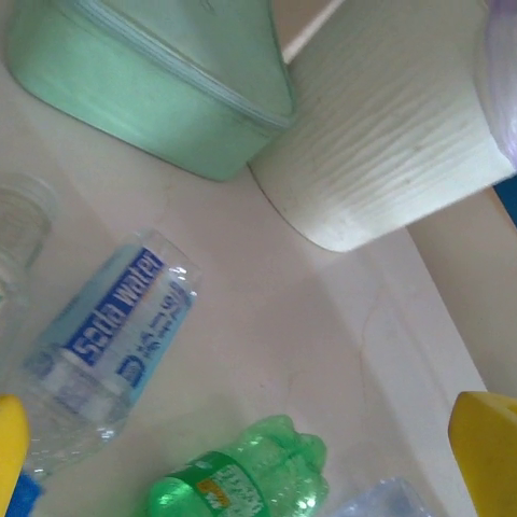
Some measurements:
Which is safer from a crop that removes the bottom part of the photo, the blue-labelled bottle @ (82, 377) or the green bottle @ (266, 474)? the blue-labelled bottle
If pixel rows were numbered from the bottom of the photo upward, which of the blue-labelled bottle @ (82, 377) or the green bottle @ (266, 474) would sit on a higher-numbered row? the blue-labelled bottle
To put a marker next to the blue-labelled bottle @ (82, 377) on the side nearest the green bottle @ (266, 474), should it go on the right or left of the blue-labelled bottle @ (82, 377) in the photo? right
If this photo were flipped horizontally, would the blue-labelled bottle @ (82, 377) appear on the right or left side of the gripper? right
